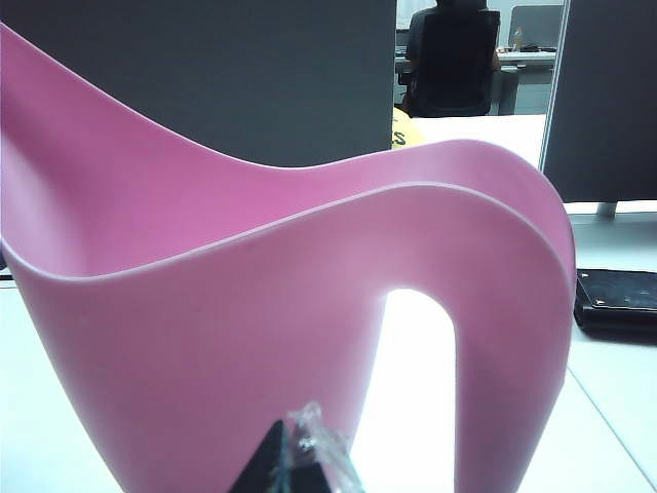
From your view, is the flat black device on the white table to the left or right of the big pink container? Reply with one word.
Right
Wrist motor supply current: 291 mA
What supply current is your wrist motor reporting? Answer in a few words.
It reads 291 mA.
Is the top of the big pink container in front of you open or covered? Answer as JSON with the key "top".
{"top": "open"}
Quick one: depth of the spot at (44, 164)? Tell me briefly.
The spot at (44, 164) sits 222 mm from the camera.
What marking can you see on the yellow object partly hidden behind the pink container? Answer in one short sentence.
It has dark lettering on it.
